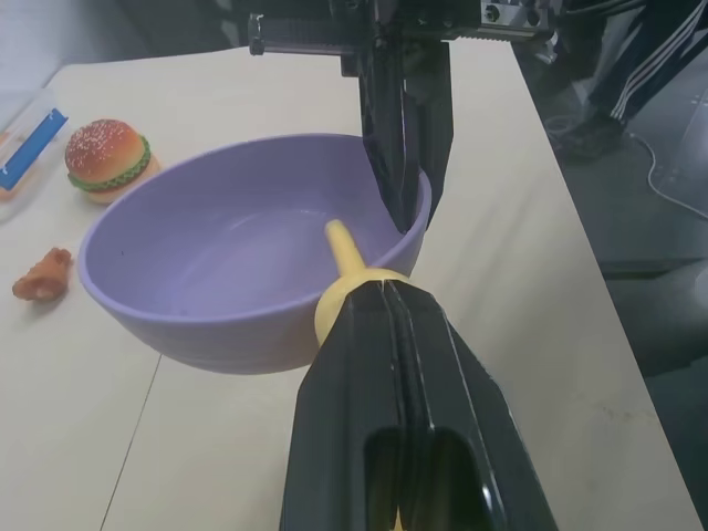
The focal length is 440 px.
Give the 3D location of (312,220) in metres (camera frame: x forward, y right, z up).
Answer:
(0.210, -0.020, 0.022)

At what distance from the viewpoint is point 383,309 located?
75 millimetres

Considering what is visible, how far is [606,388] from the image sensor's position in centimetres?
28.5

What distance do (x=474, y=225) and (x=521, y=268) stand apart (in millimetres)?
60

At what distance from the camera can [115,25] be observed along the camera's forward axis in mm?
851

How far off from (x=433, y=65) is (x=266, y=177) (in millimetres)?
95

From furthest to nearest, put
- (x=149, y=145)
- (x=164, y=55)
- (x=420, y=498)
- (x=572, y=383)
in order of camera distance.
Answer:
(x=164, y=55) > (x=149, y=145) > (x=572, y=383) > (x=420, y=498)

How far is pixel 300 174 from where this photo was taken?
0.212 m

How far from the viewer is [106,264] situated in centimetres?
16.3

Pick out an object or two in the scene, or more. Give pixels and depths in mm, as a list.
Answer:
- toy burger (107, 154): 439 mm

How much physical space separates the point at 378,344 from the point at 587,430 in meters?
0.264

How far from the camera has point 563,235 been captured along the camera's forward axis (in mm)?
372

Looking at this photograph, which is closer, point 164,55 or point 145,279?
point 145,279

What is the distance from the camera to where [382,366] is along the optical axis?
65 millimetres

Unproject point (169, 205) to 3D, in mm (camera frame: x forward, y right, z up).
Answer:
(201, -85, 28)

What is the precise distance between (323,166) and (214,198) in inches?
2.18

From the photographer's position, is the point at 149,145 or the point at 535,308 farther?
the point at 149,145

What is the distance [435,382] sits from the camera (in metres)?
0.062
